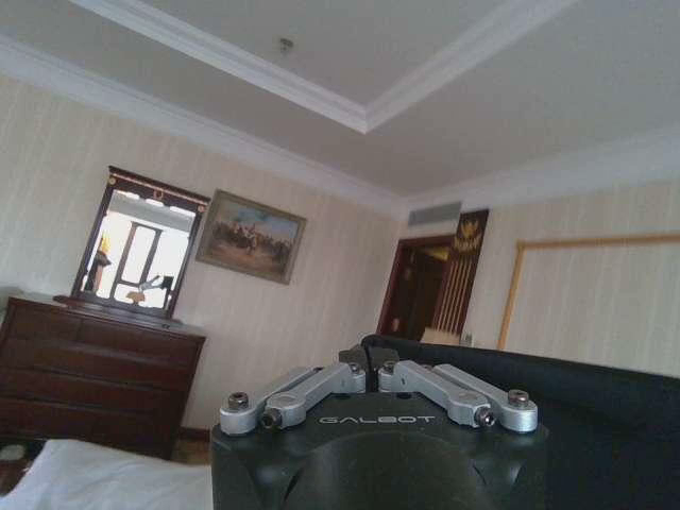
### How far off is point (390, 268) from whoever took this picture? Round it. Spell it out.
four hundred five centimetres

### Please report the distance between the lens and point (443, 215). Round it. Spell it out.
three hundred fifty-one centimetres

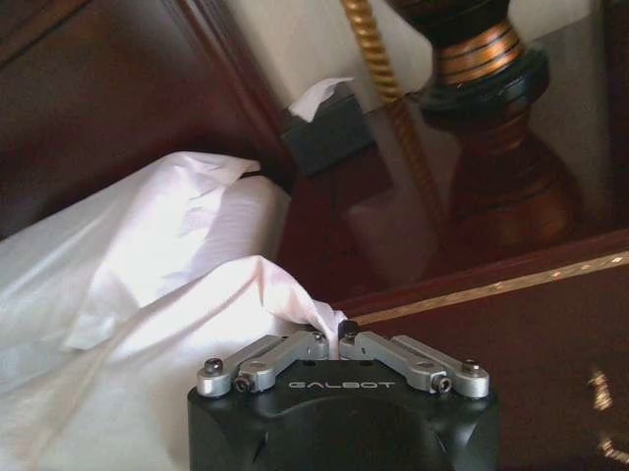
### How far off is point (109, 284) from whoever took this picture? Round it. Spell it out.
forty-nine centimetres

